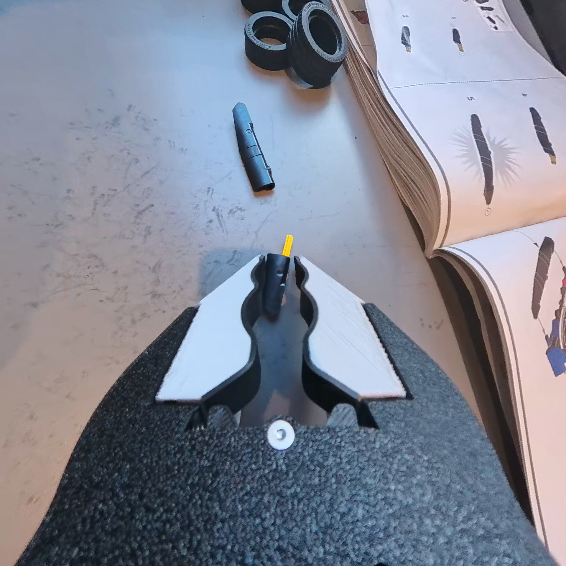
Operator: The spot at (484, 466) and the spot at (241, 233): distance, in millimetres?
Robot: roughly 148 mm
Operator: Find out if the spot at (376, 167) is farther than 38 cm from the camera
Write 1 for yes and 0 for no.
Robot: 0
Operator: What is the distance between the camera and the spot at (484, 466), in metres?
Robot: Maybe 0.050 m.
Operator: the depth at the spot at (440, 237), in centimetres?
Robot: Looks like 15.7 cm.
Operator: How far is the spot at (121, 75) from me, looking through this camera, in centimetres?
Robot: 17.6 cm.
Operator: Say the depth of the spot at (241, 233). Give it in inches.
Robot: 6.2 in from the camera.
